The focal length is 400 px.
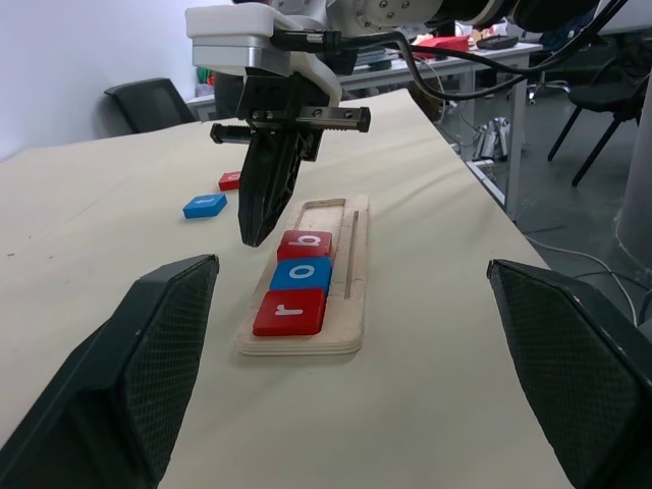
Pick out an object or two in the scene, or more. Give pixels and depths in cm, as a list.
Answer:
- loose blue block (206, 206): 35.8 cm
- wooden tray (351, 295): 21.5 cm

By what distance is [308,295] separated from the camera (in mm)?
211

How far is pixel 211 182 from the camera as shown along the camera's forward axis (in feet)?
1.503

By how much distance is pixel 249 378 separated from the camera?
183mm

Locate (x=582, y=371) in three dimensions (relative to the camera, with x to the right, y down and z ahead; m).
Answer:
(0.044, 0.021, 0.067)

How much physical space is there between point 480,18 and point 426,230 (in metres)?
0.160

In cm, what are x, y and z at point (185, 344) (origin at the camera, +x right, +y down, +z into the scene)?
(-2.7, 1.9, 7.8)

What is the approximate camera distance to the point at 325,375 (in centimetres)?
17.7

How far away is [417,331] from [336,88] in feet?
0.516

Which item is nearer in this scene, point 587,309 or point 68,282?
point 587,309

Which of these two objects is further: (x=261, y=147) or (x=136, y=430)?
(x=261, y=147)

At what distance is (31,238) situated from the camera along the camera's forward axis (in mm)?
397

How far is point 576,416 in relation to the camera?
0.068m

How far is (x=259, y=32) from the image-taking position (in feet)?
0.531

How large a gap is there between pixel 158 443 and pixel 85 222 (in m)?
0.416

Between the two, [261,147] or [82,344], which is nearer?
[82,344]

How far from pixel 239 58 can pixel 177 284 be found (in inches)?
5.16

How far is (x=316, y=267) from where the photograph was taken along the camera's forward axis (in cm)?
23.1
